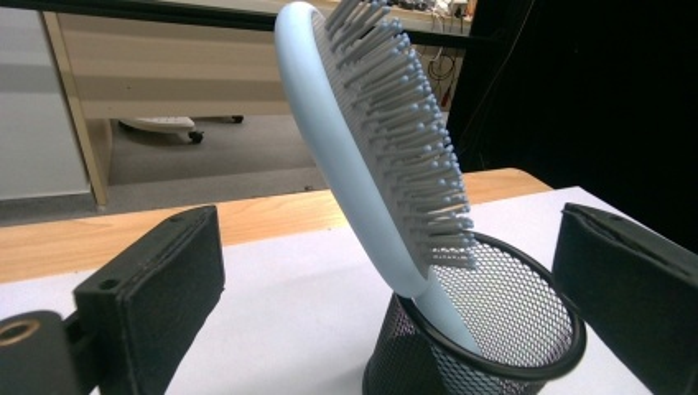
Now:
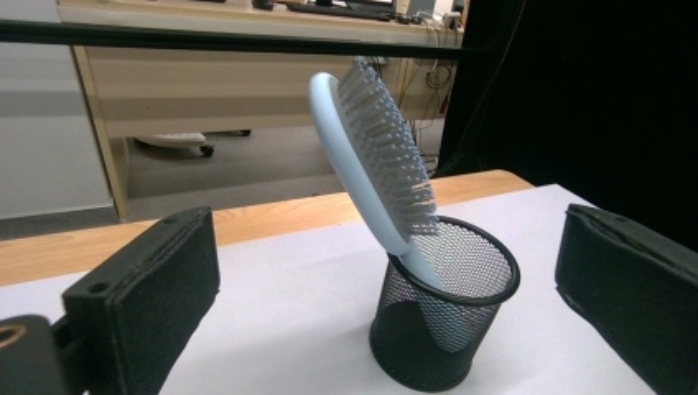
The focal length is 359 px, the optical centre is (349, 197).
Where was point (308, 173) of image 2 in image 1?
[302, 164]
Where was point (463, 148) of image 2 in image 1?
[465, 144]
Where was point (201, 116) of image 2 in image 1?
[187, 98]
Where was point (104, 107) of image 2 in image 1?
[80, 85]
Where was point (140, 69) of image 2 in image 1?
[121, 45]
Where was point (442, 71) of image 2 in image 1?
[445, 62]
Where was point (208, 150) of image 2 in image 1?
[197, 137]
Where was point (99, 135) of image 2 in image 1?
[74, 115]
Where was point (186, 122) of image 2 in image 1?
[172, 105]
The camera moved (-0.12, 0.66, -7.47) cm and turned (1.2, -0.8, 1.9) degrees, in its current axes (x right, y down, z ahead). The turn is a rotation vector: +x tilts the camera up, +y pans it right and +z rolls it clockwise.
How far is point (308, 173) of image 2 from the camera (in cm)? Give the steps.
In image 1: (302, 164)
Lens distortion: small
With the camera's turn undone = (302, 164) rotated by (-1.2, 0.8, -1.9) degrees = (306, 173)
Shift in x = 306 - 308 = -2 px, too small to triangulate
Depth: about 181.0 cm
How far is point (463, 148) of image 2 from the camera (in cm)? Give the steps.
In image 1: (465, 144)
Lens distortion: small
With the camera's turn undone = (465, 144) rotated by (-1.2, 0.8, -1.9) degrees = (469, 148)
Shift in x = 469 - 463 = 6 px, too small to triangulate
Depth: about 142.6 cm
